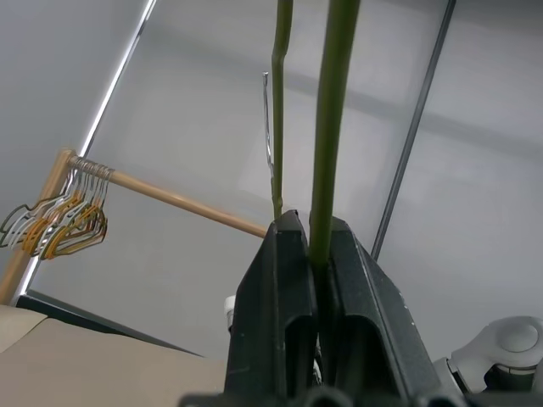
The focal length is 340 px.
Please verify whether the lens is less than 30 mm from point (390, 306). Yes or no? no
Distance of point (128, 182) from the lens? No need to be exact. 725 mm
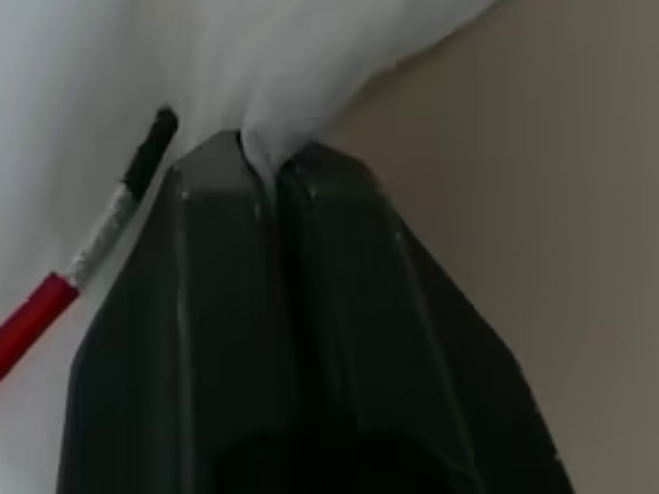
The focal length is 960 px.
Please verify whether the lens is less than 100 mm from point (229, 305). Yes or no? yes
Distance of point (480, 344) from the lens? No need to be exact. 71 mm
